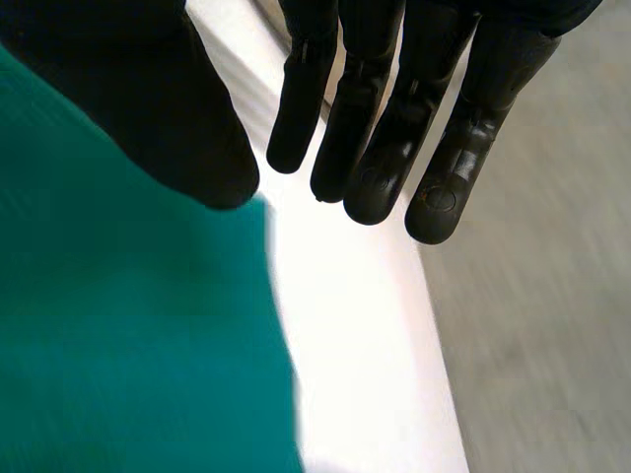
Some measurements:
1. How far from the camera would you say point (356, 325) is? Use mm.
395 mm
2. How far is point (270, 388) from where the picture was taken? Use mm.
256 mm
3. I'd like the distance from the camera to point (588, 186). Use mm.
631 mm
